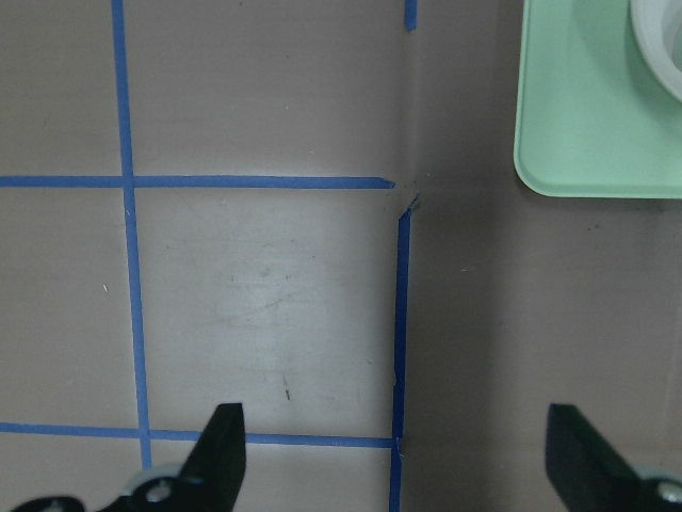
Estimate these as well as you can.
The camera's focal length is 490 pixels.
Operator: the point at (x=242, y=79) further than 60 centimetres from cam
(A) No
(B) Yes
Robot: A
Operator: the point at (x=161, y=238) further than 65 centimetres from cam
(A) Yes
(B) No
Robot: B
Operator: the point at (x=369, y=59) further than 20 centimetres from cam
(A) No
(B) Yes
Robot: B
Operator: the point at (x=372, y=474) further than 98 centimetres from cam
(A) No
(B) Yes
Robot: A
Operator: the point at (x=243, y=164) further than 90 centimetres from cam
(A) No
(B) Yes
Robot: A
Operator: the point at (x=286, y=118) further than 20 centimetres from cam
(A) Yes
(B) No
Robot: A
